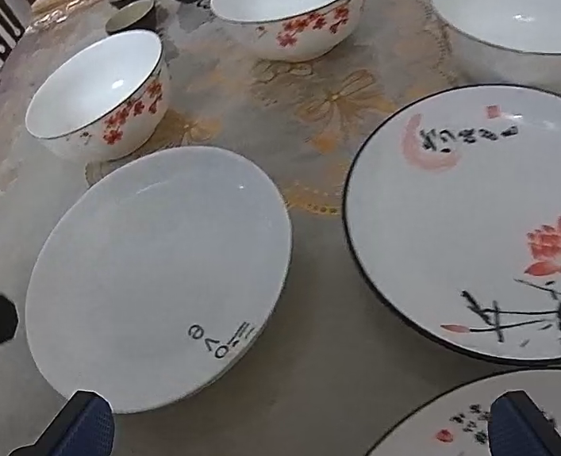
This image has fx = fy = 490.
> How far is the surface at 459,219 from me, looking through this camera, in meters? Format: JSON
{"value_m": 0.259}
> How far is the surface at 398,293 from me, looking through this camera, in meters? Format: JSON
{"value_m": 0.225}
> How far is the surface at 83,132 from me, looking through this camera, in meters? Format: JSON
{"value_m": 0.317}
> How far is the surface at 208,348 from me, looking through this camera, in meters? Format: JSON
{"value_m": 0.257}
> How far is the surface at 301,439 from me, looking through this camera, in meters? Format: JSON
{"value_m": 0.221}
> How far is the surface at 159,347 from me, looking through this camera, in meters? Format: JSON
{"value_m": 0.271}
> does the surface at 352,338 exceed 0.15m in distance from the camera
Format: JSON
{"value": true}
